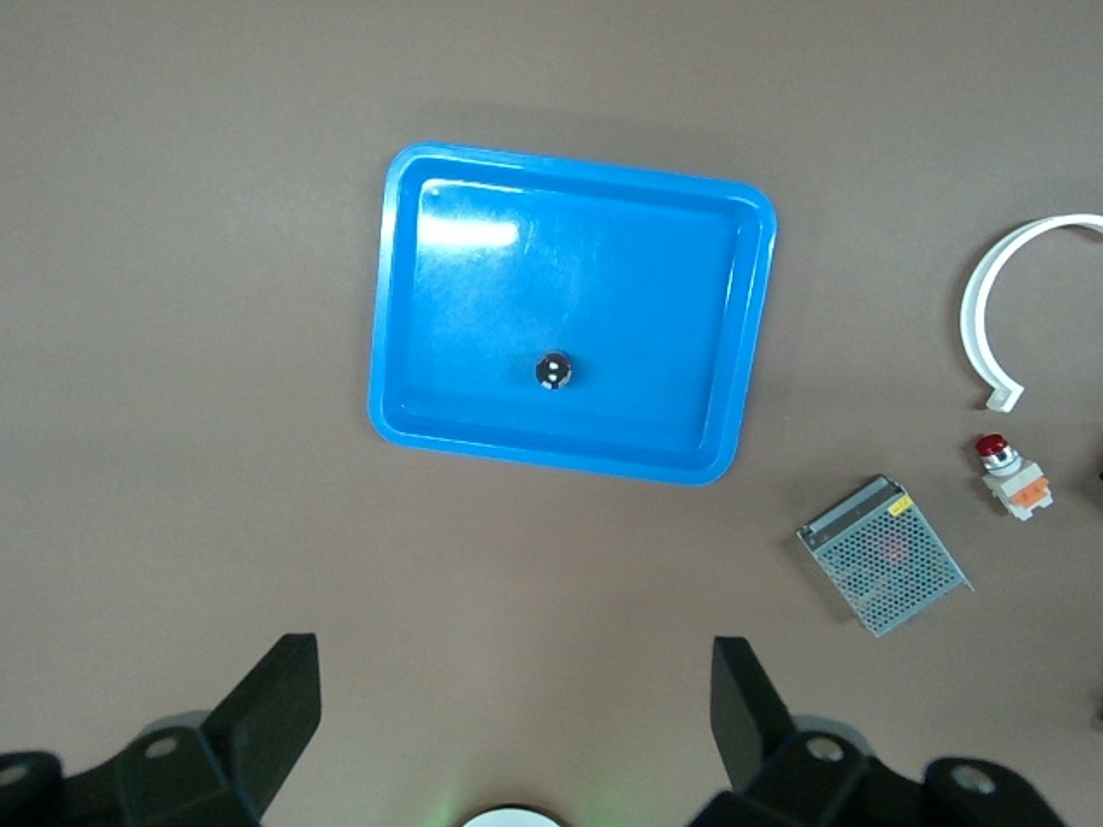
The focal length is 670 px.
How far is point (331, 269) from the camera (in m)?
0.609
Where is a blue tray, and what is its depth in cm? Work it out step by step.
Location: (519, 259)
Edges: (378, 288), (755, 339)
Size in the image = √((755 − 378)² + (339 − 288)²) = 380 px
True size ≈ 33.4 cm
Distance = focal length × true size / size in the image = 670 × 33.4 / 380 = 58.9 cm
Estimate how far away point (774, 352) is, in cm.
61.4
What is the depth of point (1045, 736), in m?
0.685
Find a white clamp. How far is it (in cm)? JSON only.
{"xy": [974, 336], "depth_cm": 58.4}
